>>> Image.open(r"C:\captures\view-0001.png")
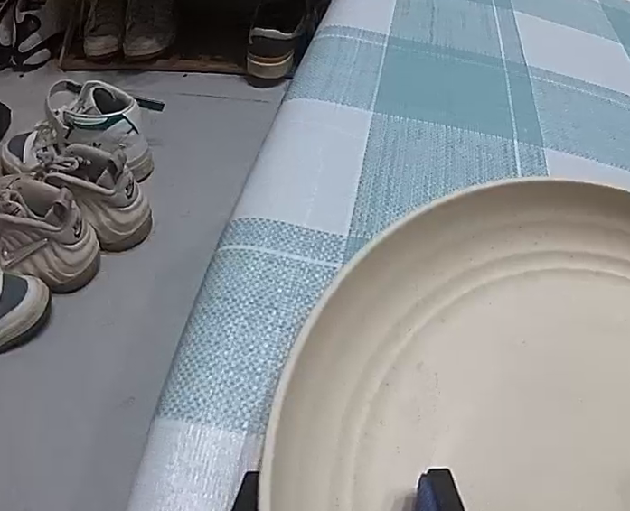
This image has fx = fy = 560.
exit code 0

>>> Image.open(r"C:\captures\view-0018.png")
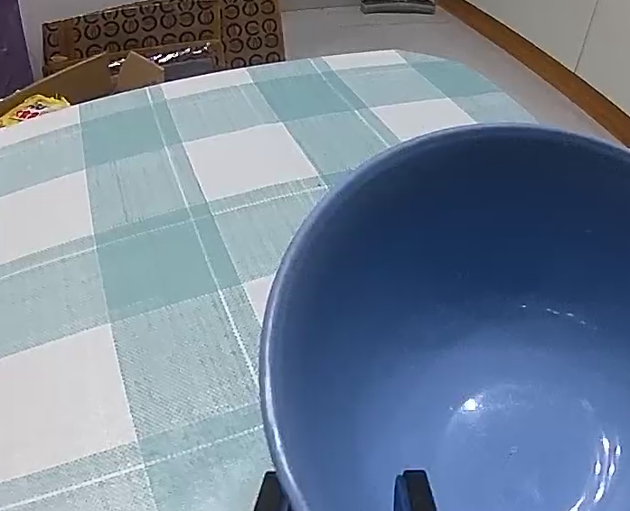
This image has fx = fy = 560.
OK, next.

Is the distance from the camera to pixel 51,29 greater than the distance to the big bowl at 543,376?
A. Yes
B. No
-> A
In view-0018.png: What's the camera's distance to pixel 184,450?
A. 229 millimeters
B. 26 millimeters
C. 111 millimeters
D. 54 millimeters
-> A
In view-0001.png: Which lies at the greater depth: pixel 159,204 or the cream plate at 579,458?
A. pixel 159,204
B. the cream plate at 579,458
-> A
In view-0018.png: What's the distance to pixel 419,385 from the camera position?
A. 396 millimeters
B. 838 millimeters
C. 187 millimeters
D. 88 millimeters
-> C
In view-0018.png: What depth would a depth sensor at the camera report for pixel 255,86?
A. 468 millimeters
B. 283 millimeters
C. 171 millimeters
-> A
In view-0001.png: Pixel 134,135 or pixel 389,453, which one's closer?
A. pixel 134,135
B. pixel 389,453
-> B
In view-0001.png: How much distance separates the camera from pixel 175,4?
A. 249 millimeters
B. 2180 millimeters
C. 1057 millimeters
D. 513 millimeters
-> C
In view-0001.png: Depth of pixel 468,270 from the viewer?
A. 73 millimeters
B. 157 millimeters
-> B
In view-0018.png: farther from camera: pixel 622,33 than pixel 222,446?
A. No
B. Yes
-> B
